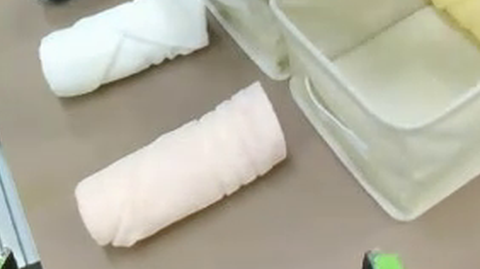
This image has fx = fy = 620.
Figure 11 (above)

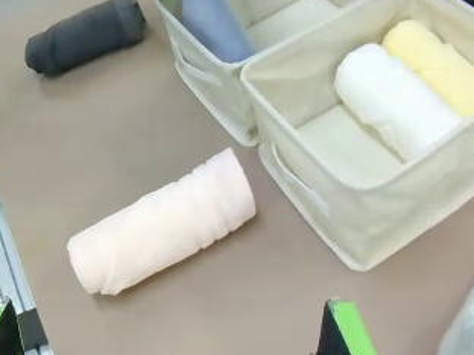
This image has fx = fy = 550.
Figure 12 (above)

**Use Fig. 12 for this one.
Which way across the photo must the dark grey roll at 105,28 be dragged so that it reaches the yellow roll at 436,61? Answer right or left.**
right

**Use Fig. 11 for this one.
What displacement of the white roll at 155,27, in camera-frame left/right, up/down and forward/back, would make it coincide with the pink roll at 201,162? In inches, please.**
1.9 to the right, then 5.7 down, then 5.5 back

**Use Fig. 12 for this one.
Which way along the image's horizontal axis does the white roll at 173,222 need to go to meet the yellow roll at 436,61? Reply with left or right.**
right

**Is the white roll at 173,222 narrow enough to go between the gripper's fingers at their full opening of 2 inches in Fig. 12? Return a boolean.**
false

